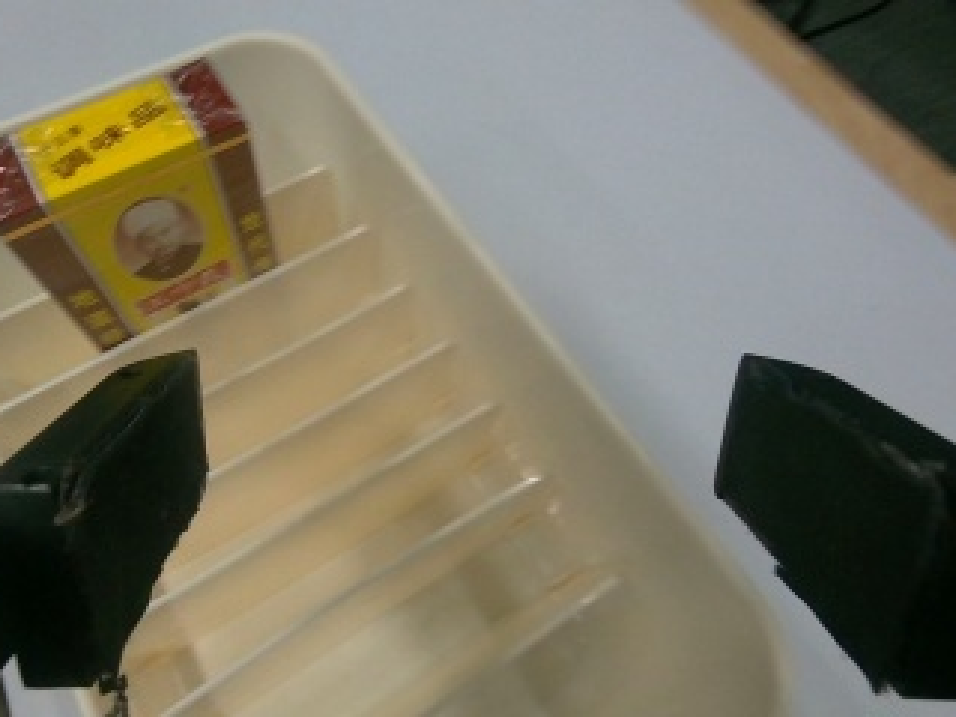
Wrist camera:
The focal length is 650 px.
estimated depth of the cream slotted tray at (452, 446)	18.9 centimeters.
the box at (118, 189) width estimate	5.6 centimeters.
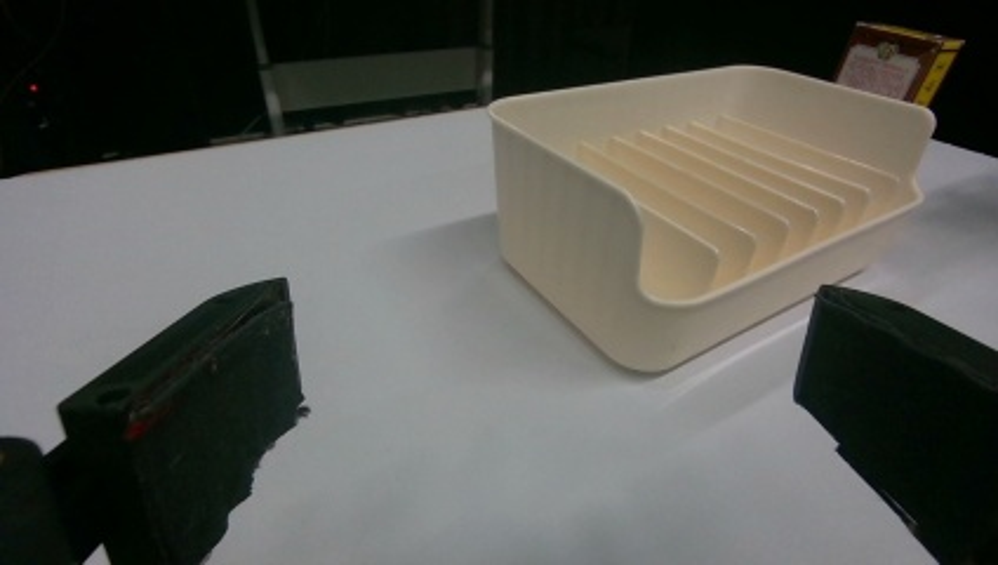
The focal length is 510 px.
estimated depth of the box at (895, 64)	34.2 centimeters.
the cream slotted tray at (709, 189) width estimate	24.4 centimeters.
